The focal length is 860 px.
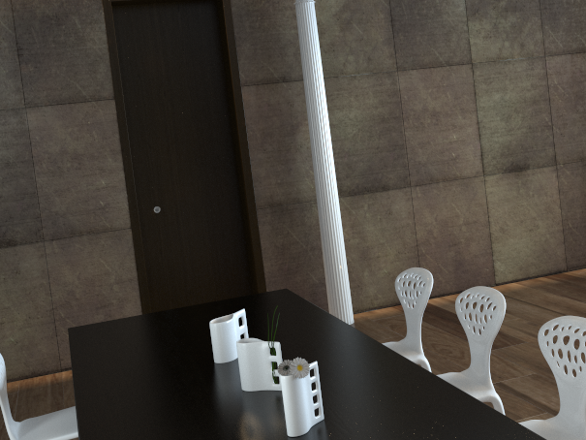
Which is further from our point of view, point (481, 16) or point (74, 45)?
point (481, 16)

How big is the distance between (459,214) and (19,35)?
3.88 meters

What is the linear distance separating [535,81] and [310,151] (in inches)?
87.8

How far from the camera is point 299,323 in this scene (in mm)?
4077

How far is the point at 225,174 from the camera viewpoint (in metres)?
7.18

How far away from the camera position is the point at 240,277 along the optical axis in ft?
23.9

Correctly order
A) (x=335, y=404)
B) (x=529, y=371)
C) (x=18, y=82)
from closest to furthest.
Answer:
(x=335, y=404), (x=529, y=371), (x=18, y=82)

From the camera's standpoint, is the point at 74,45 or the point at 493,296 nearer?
the point at 493,296

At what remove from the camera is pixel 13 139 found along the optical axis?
21.3 feet

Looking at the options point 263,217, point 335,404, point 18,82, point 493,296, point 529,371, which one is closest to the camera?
point 335,404

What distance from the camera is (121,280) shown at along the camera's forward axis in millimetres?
6792

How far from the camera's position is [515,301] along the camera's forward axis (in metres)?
6.99

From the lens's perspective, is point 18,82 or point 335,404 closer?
point 335,404

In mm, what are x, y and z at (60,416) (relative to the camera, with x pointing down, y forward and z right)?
(905, 4148, -1073)

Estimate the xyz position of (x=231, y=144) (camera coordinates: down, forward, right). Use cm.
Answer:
(-63, 717, -51)

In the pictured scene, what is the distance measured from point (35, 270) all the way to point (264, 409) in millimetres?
4130

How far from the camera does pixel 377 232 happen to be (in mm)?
7323

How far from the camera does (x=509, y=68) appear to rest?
755 cm

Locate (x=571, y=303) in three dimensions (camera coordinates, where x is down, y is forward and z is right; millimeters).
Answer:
(663, 6687, 2197)

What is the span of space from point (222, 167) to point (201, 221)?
1.56ft

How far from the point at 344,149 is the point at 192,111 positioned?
129cm

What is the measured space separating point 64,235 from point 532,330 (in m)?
3.54

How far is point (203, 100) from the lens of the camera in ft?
23.2
